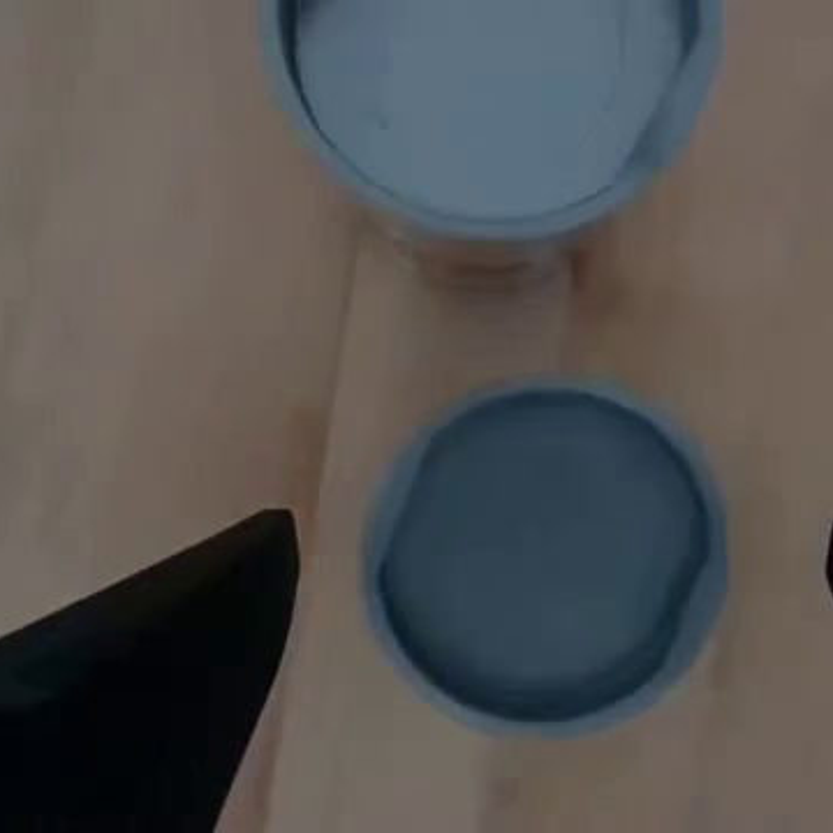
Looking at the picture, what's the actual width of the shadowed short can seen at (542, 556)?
2.7 inches
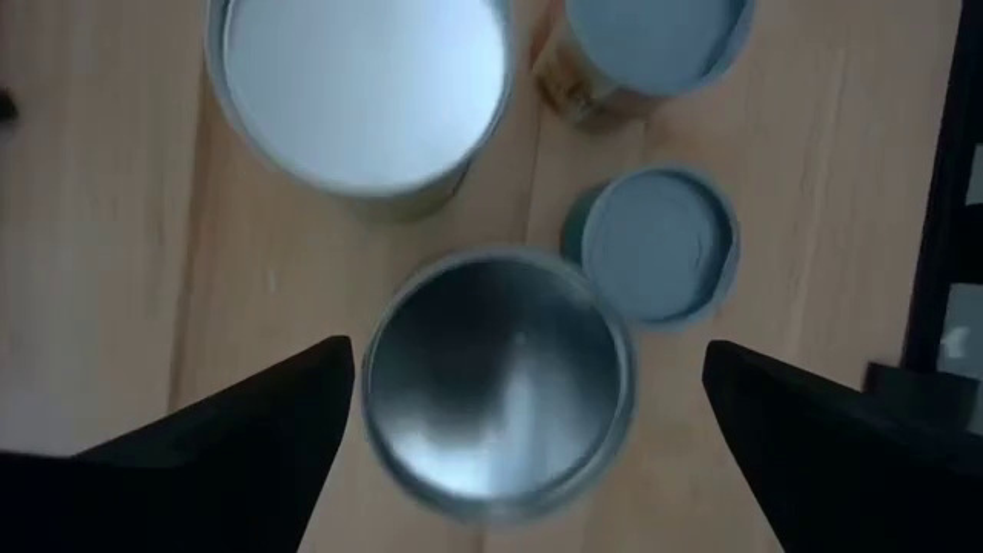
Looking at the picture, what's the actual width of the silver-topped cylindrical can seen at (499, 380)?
2.7 inches
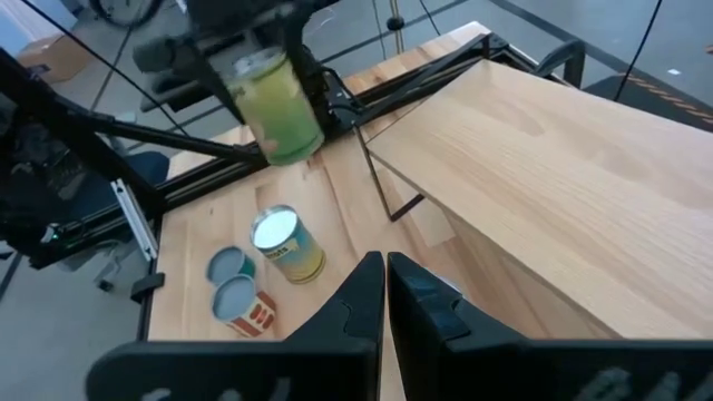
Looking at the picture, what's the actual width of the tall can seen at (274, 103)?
2.6 inches
